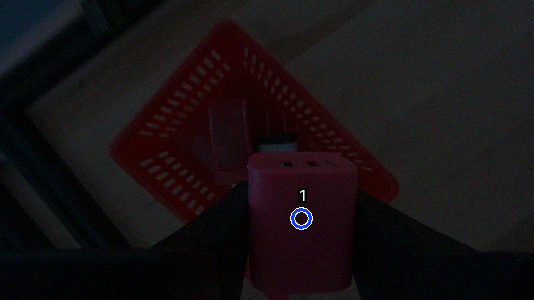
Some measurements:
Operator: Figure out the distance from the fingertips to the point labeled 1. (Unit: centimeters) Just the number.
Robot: 3
